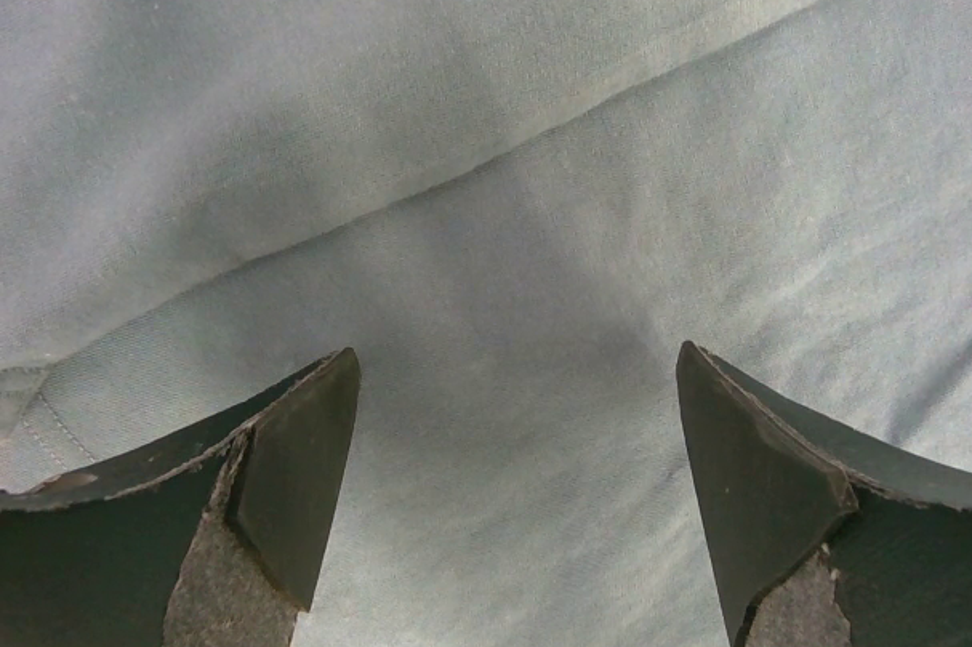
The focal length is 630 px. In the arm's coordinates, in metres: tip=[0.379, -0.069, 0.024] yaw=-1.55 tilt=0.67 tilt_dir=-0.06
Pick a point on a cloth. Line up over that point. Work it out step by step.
Cloth: at (756, 108)
Where the gripper would land: (511, 347)
Gap right in the image: about 0.060 m
Gap up in the image: about 0.060 m
Image right, in the arm's axes = (cos(yaw), sin(yaw)) = (cos(-1.55), sin(-1.55)) = (0.021, -1.000)
Image up, in the arm's axes = (-sin(yaw), cos(yaw)) = (1.000, 0.021)
Move = gap right * image right + gap up * image up = 0.060 * (0.021, -1.000) + 0.060 * (1.000, 0.021) = (0.061, -0.059) m
Goal = tip + move = (0.379, -0.069) + (0.061, -0.059) = (0.440, -0.128) m
Distance to move = sqrt(0.061^2 + (-0.059)^2) = 0.085 m
Already lined up (within 0.02 m)? 0.085 >= 0.02, so no
